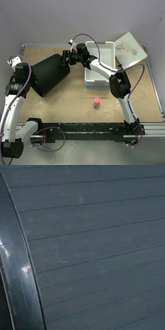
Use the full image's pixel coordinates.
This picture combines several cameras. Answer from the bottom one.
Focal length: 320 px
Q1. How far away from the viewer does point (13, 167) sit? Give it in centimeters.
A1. 15.6 cm

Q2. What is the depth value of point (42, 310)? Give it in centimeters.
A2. 13.3 cm

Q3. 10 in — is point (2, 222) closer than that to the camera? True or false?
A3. true

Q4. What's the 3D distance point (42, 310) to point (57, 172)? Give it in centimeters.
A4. 7.3 cm

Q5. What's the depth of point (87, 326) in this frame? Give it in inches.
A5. 6.1 in

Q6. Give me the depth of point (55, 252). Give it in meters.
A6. 0.147 m

